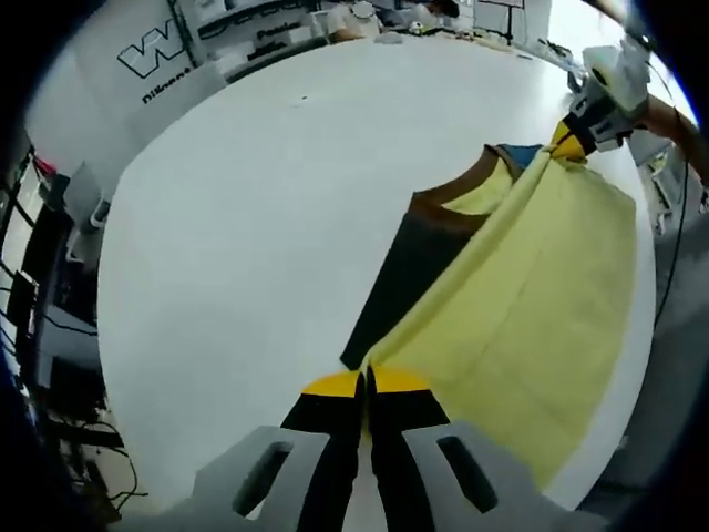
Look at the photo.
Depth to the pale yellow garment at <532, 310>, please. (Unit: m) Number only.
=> 0.119
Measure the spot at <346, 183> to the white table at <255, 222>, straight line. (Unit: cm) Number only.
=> 8.6
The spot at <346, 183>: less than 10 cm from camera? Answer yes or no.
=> No
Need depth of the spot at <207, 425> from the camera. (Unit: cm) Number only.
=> 11.1
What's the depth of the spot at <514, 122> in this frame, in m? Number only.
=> 0.233
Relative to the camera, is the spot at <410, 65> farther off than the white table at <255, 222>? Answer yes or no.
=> Yes
